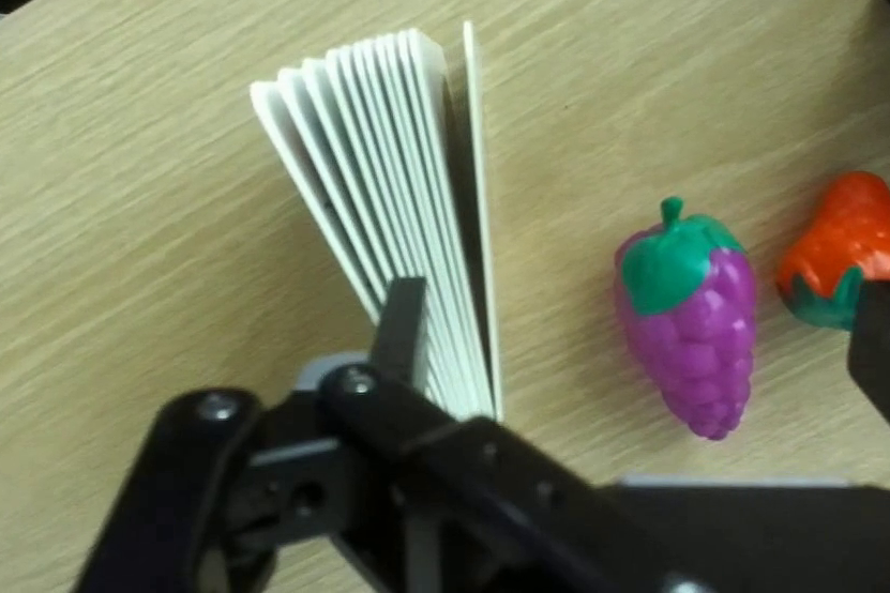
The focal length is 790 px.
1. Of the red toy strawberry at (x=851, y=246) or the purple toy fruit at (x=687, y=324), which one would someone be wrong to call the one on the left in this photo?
The red toy strawberry
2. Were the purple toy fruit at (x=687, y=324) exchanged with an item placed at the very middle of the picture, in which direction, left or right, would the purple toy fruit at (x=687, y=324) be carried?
Left
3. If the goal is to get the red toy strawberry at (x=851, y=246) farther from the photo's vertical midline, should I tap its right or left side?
Left
